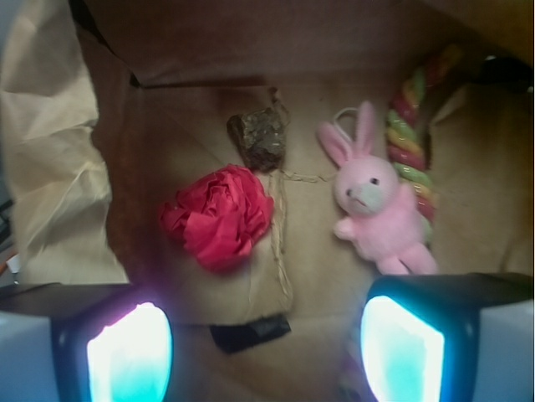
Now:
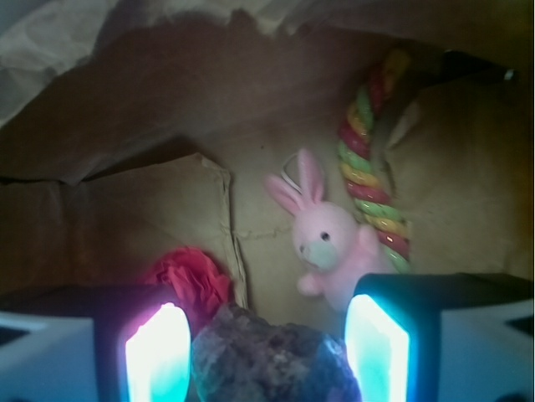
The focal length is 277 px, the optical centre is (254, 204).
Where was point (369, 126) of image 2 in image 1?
[420, 100]
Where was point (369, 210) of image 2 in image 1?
[408, 174]
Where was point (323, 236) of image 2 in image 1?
[373, 181]
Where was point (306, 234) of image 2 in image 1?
[355, 178]
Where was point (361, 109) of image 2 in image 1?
[417, 85]
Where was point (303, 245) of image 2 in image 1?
[350, 188]
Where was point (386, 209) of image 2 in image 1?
[422, 176]
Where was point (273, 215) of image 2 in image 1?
[319, 163]
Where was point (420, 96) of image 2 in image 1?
[465, 86]
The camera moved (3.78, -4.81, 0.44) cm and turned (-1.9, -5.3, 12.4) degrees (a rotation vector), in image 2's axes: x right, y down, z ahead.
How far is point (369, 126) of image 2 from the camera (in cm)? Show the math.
In image 1: (420, 100)
Lens distortion: too large to triangulate
Depth by eye ≈ 14.5 cm
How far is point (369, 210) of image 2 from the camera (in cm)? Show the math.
In image 1: (408, 174)
Lens distortion: small
With the camera's turn undone = (408, 174) rotated by (1.9, 5.3, -12.4) degrees = (432, 125)
Disparity in y = 125 - 210 = -85 px
Pixels from centre = 125 - 204 = -79 px
Depth = (focal length · move down - pixels from centre · move ahead) / disparity = (277 · (-4.81) - (-79) · 0.44) / (-85) = (-1332.37 - (-34.76)) / (-85) = -1297.61 / (-85) = 15.3 cm
